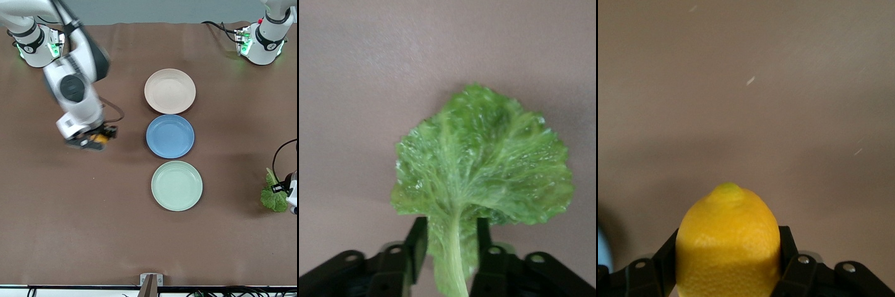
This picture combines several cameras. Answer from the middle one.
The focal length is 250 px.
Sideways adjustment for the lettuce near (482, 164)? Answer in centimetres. right by 2.2 centimetres
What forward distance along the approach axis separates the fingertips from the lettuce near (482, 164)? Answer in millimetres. 14 millimetres
